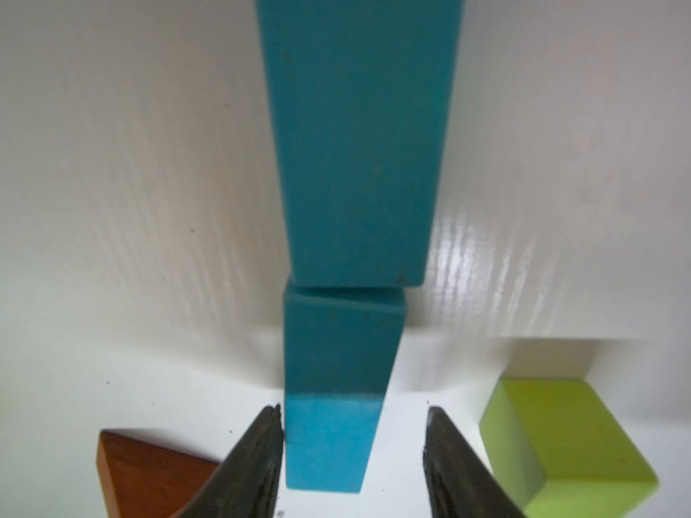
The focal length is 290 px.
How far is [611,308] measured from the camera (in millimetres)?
81

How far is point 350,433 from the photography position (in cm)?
8.6

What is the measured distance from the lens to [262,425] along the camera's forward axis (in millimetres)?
83

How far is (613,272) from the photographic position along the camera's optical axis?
0.074 m

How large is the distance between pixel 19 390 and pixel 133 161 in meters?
0.108

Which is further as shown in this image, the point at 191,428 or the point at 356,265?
the point at 191,428

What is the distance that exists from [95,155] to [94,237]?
0.070 feet

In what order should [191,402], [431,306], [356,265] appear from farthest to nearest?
[191,402] → [431,306] → [356,265]

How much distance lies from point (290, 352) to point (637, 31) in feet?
0.295

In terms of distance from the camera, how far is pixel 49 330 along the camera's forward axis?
3.69 inches

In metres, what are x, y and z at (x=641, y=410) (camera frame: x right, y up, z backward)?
(0.109, -0.052, -0.104)

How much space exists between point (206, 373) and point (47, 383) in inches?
2.37

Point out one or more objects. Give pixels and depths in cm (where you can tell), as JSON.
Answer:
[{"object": "table", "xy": [568, 179], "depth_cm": 6.3}, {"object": "blue bar", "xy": [356, 134]}]

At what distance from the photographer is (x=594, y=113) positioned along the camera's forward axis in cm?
5.6

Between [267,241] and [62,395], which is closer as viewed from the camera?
[267,241]

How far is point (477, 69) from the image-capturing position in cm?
5.3

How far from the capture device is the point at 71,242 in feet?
0.252

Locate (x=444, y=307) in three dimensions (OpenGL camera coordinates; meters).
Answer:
(0.029, -0.013, -0.083)
